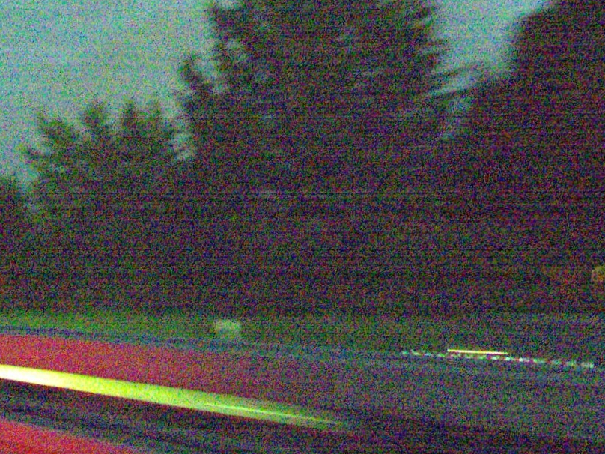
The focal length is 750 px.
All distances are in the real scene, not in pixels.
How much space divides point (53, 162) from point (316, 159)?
1421 centimetres

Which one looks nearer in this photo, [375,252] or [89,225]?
[375,252]

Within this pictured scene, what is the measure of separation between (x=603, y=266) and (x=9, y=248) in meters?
25.1

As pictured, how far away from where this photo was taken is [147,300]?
28885 millimetres

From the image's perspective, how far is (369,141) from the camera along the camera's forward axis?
2518 centimetres

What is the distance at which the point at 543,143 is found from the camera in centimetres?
1901

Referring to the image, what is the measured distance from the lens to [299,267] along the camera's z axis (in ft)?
82.0

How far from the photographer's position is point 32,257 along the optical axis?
110ft

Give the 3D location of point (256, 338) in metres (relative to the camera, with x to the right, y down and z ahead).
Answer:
(-1.21, 2.77, 18.96)

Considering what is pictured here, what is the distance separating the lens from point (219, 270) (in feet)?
88.2

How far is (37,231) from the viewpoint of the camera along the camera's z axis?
107 feet

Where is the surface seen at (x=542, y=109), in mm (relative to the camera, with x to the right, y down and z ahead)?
(5918, -2855, 19832)

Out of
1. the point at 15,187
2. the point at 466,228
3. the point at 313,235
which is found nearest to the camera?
the point at 466,228

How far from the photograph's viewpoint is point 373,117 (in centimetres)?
2321

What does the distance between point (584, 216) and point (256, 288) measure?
10582mm

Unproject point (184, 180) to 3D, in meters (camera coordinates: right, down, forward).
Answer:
(-4.42, -1.65, 27.50)

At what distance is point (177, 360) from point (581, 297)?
1065 centimetres

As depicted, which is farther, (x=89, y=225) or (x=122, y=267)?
(x=89, y=225)

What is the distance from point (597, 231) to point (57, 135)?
22.3 m

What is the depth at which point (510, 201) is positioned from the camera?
21.3 m

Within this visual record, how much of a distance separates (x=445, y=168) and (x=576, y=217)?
229 inches

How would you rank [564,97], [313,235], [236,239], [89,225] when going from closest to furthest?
[564,97]
[313,235]
[236,239]
[89,225]

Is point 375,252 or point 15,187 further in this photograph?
point 15,187
